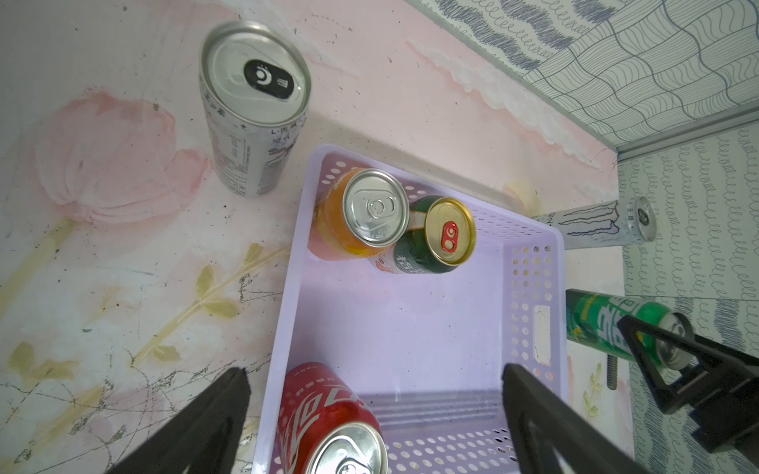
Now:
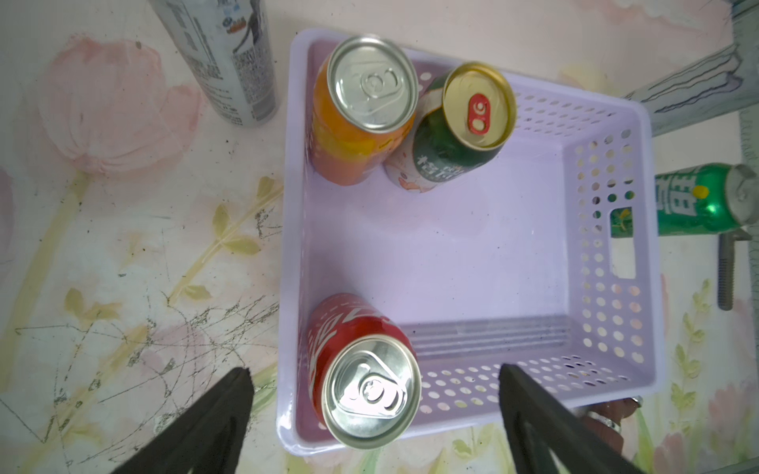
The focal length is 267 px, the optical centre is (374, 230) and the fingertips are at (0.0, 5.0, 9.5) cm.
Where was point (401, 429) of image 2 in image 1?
out of view
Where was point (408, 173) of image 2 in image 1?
[385, 261]
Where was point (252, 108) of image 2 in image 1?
[260, 188]
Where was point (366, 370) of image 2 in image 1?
[343, 455]
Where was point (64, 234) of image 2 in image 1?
[30, 281]
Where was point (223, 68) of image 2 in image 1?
[252, 168]
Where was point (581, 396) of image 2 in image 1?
[506, 472]
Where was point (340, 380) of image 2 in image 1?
[319, 463]
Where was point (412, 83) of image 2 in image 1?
[405, 208]
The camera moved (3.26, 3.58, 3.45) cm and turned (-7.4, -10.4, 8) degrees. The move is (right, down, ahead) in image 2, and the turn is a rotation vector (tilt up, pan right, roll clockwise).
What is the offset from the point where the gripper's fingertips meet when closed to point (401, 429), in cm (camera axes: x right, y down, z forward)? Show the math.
Match in image 1: out of view, so can't triangulate
Estimated depth ≈ 14.3 cm
Right of the camera ≈ 1.5 cm
Down from the camera ≈ 10.0 cm
Offset = (right, down, depth) - fingertips = (1.5, 10.0, 14.3) - (0.0, 5.0, 9.5) = (1.5, 5.0, 4.8) cm
Would the fingertips close on that exact spot? no
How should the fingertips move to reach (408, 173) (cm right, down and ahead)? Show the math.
Match in image 1: (385, 261)
Lens distortion: small, but non-square pixels can throw off triangulation
Estimated depth ≈ 23.2 cm
Right of the camera ≈ 2.9 cm
Down from the camera ≈ -4.6 cm
Offset = (right, down, depth) - fingertips = (2.9, -4.6, 23.2) - (0.0, 5.0, 9.5) = (2.9, -9.6, 13.7) cm
Would the fingertips close on that exact spot? no
